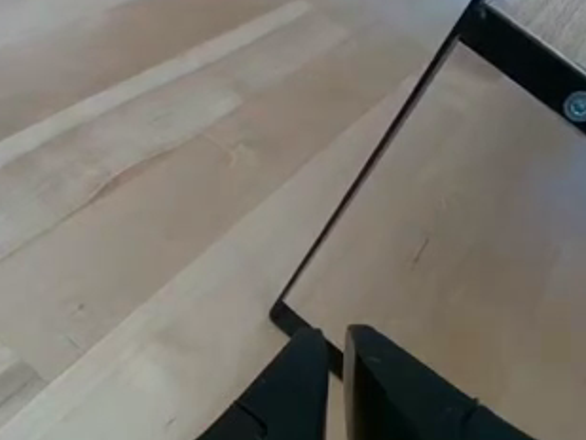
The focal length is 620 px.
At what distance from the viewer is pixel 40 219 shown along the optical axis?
238 mm

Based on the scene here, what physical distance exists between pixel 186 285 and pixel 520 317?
171 millimetres

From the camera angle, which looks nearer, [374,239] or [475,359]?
[475,359]

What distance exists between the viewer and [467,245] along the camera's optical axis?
1.083 feet

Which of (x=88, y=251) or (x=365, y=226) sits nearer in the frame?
(x=88, y=251)

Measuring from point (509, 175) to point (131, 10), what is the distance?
0.246 metres

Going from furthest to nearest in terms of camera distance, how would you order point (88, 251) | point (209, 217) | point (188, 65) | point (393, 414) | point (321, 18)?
point (321, 18) → point (188, 65) → point (209, 217) → point (88, 251) → point (393, 414)

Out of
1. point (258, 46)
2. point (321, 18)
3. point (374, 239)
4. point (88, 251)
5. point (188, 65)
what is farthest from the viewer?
point (321, 18)

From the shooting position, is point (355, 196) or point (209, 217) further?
point (355, 196)

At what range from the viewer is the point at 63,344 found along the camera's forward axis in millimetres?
210

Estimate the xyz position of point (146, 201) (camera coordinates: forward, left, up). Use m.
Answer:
(0.265, 0.063, 0.008)

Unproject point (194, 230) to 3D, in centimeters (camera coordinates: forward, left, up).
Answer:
(26.5, 4.3, -0.5)

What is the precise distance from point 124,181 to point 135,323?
0.071 metres

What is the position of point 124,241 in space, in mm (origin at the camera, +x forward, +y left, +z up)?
(247, 69, -9)

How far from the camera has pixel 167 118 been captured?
0.303 m

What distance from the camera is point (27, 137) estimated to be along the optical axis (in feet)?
0.858

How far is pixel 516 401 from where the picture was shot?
0.899 feet

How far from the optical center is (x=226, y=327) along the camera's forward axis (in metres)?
0.240

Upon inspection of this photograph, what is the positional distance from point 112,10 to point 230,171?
12.4cm

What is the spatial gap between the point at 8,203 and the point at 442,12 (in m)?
0.388

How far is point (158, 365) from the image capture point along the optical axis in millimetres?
219

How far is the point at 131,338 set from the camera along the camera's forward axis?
0.221 metres

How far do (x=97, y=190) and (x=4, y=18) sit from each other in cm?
11.6
